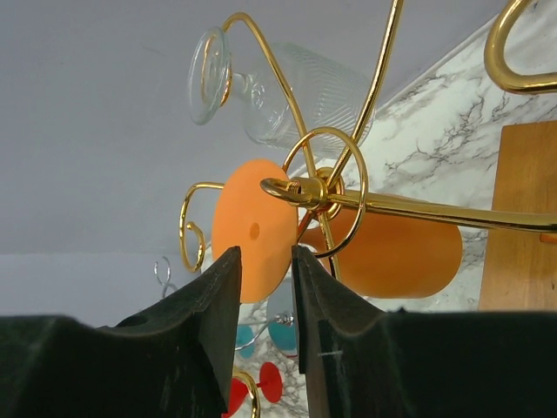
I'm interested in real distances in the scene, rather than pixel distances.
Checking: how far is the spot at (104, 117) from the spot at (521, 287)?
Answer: approx. 537 millimeters
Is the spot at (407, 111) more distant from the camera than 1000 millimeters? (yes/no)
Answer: no
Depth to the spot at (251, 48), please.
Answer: approx. 399 millimeters
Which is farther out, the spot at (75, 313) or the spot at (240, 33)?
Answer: the spot at (75, 313)
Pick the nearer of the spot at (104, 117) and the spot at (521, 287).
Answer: the spot at (521, 287)
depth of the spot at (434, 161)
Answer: approx. 446 millimeters
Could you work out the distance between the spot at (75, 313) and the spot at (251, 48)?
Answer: approx. 739 millimeters
